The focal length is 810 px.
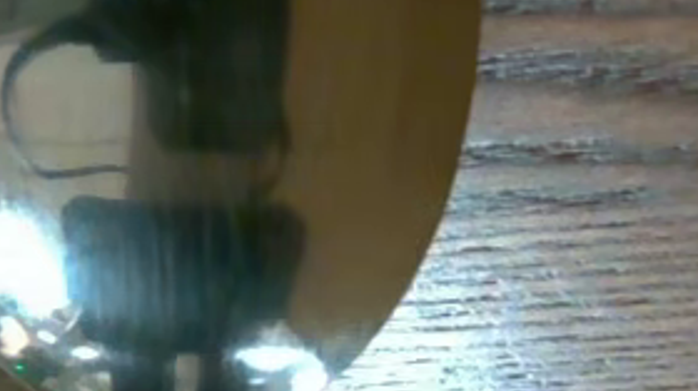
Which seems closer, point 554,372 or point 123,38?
point 123,38

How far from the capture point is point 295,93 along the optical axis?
0.213 feet

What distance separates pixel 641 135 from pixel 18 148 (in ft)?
0.172

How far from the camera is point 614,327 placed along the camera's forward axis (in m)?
0.085

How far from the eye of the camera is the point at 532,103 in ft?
0.240

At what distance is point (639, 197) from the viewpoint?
7.9cm

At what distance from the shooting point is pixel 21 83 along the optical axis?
6.0cm

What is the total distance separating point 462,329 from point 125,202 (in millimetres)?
36

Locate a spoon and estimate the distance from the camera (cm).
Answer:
(175, 115), 6.3 cm

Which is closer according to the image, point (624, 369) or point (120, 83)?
point (120, 83)

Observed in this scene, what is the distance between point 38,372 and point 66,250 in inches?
0.52

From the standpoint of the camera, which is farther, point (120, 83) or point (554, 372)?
point (554, 372)

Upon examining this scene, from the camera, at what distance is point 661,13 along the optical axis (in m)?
0.072

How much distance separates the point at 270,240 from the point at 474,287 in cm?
2.2

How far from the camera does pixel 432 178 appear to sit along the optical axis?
2.82 inches

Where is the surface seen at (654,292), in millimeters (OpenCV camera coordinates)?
(28, 10, 84)

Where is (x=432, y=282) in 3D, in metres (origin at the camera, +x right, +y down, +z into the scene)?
(0.007, 0.008, 0.079)

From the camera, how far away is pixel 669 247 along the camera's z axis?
0.269 ft
